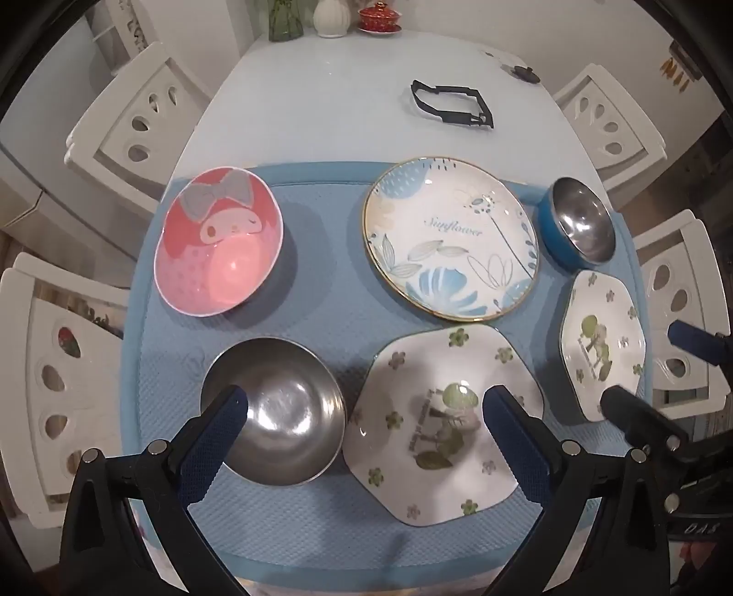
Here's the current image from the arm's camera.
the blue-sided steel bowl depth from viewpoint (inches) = 11
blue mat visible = yes
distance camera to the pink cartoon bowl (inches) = 11
